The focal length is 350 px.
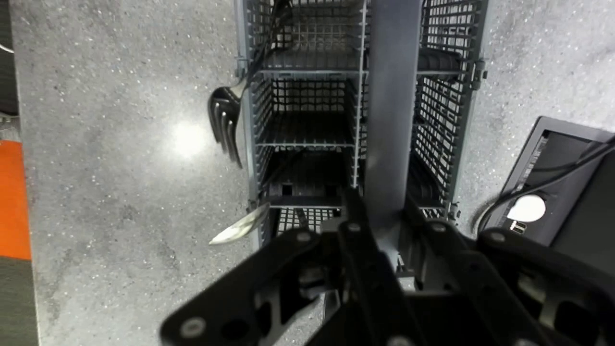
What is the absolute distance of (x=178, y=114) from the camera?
384 millimetres

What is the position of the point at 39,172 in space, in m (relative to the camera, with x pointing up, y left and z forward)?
(0.002, 0.313, 0.407)

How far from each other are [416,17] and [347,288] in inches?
3.52

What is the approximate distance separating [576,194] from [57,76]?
61.5 cm

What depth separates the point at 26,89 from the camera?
0.37 m

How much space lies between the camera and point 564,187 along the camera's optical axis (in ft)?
1.45

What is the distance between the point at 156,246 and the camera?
1.496 ft

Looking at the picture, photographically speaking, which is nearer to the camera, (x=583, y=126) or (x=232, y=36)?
(x=232, y=36)

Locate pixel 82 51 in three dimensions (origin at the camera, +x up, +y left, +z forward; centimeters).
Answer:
(12.3, 22.9, 35.4)

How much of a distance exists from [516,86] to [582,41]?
7.4 cm

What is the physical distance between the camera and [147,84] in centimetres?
37.0

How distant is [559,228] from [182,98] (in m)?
0.50

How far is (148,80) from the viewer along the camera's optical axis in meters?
0.37

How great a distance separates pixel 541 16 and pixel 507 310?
0.39m

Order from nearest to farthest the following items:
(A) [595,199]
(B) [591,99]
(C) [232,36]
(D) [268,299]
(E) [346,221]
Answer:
(D) [268,299], (E) [346,221], (C) [232,36], (B) [591,99], (A) [595,199]

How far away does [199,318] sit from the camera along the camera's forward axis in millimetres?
84

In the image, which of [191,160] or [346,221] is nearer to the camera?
[346,221]

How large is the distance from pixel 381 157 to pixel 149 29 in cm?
31.4

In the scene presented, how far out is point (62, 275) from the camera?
1.544 feet

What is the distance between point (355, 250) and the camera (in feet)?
0.35

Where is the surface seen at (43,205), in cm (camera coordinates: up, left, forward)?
(-3.8, 32.2, 42.5)

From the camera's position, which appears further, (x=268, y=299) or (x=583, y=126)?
(x=583, y=126)

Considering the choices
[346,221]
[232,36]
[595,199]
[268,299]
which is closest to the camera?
[268,299]
